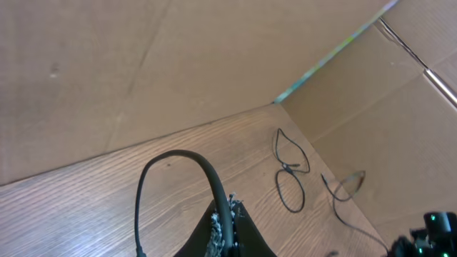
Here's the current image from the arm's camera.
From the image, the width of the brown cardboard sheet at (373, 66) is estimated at 205 millimeters.
